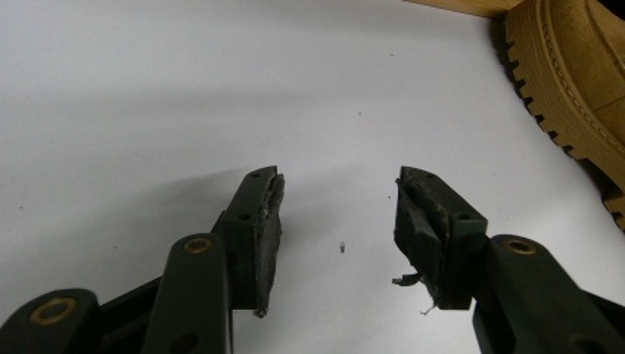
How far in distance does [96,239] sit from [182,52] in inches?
3.27

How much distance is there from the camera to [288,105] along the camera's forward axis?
0.510ft

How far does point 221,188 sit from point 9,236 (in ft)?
0.208

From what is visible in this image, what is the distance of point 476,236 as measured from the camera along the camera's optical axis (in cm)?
7.3

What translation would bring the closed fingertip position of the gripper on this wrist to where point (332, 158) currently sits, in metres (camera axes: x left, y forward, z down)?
(0.000, 0.044, -0.017)

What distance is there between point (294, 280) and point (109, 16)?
5.07 inches

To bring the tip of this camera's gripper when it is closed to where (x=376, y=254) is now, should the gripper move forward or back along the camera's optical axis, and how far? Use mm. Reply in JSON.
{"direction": "forward", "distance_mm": 37}

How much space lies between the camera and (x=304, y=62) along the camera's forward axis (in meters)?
0.170

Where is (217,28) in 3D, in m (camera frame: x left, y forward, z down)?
(0.045, 0.150, -0.070)

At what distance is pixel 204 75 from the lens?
0.139 m

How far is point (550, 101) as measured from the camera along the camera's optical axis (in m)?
0.264

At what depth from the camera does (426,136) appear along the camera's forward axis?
0.200 meters

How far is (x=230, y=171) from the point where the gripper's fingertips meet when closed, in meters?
0.047

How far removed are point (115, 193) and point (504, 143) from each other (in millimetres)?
255

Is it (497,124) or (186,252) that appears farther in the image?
(497,124)

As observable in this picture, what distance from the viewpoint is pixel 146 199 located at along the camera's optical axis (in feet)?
0.367

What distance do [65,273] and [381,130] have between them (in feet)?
0.499

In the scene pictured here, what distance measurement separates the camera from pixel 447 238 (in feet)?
0.242

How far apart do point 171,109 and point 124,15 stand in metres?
0.045

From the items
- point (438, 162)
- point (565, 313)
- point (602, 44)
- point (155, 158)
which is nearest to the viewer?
point (565, 313)

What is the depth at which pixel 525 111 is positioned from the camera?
0.280 m

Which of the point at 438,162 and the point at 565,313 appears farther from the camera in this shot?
the point at 438,162

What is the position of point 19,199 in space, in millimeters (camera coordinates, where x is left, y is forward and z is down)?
(88, 95, 7)

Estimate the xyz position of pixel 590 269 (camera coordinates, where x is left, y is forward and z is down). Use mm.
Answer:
(-210, 240, 70)

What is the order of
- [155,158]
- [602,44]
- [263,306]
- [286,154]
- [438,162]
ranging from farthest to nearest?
[602,44]
[438,162]
[286,154]
[155,158]
[263,306]

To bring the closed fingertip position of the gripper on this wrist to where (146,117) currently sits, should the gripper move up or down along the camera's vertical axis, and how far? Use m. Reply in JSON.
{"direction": "up", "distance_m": 0.030}

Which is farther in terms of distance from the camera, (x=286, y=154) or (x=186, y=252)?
(x=286, y=154)
